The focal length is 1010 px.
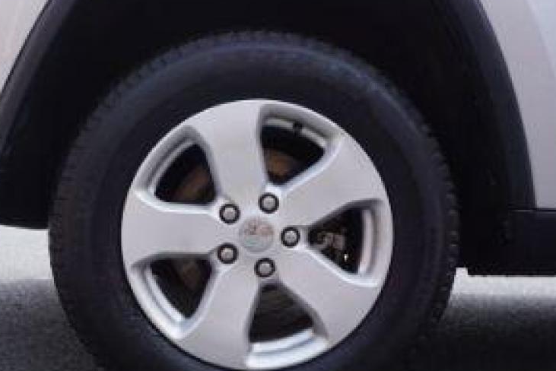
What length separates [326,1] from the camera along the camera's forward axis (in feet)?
8.13

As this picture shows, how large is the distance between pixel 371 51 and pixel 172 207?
700mm

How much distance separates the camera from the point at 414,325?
90.9 inches

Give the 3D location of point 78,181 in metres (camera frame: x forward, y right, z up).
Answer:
(2.19, -0.44, 0.01)

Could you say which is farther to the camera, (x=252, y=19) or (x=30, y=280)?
(x=30, y=280)

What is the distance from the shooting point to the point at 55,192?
2249 mm

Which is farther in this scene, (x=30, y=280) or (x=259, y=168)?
(x=30, y=280)

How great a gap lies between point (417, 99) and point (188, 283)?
0.75 metres

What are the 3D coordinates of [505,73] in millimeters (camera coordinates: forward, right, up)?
(2325, 499, 248)

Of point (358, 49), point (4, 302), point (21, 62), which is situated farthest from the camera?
point (4, 302)

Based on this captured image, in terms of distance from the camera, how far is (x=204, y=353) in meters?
2.24

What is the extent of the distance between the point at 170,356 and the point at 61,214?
40 cm

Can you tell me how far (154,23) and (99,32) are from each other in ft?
0.53

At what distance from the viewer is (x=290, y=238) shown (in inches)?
88.3

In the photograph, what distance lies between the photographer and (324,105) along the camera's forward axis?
7.45 ft

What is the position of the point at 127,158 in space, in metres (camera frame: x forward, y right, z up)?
(2.20, -0.33, 0.06)

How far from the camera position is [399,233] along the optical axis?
2283 millimetres

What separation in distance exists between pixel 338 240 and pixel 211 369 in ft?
1.47

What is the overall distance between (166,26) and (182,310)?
71 cm

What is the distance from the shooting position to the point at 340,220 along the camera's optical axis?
243cm

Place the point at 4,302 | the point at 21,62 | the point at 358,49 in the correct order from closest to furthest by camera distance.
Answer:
1. the point at 21,62
2. the point at 358,49
3. the point at 4,302

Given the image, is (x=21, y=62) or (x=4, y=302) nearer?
(x=21, y=62)

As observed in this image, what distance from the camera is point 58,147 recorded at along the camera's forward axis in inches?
97.7
